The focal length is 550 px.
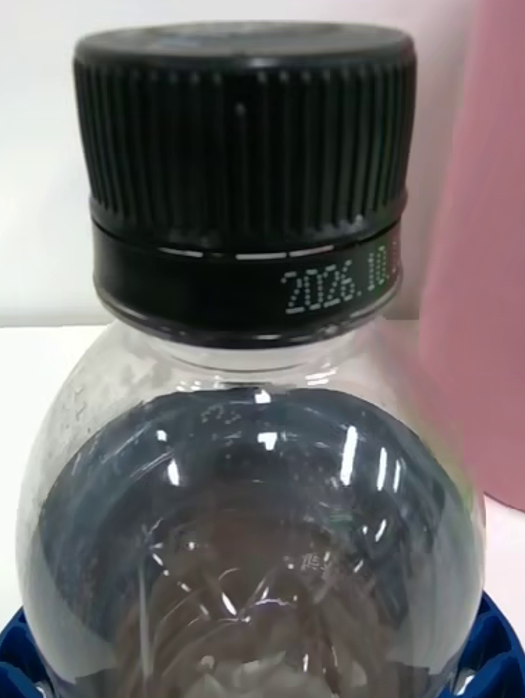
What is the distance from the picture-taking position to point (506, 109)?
0.18m

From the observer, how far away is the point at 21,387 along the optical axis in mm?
313

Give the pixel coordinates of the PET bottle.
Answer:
(258,515)

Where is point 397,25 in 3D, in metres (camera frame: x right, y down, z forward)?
(0.066, -0.158, 0.274)

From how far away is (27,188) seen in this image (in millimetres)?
319

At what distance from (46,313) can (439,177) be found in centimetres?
25.9

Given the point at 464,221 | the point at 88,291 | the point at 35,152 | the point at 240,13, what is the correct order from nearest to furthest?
1. the point at 464,221
2. the point at 240,13
3. the point at 35,152
4. the point at 88,291

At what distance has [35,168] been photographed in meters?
0.31

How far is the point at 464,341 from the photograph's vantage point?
0.23 meters

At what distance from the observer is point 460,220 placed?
21.7cm

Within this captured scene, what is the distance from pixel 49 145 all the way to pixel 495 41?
0.755 feet

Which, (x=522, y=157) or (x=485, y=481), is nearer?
(x=522, y=157)

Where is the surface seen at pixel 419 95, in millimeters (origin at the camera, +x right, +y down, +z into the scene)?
(82, -132, 291)

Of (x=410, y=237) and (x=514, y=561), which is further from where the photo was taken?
(x=410, y=237)

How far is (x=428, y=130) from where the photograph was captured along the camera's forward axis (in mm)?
300

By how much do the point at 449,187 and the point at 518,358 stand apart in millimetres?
77

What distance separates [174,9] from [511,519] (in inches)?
11.23

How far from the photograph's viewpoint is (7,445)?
27.1 centimetres
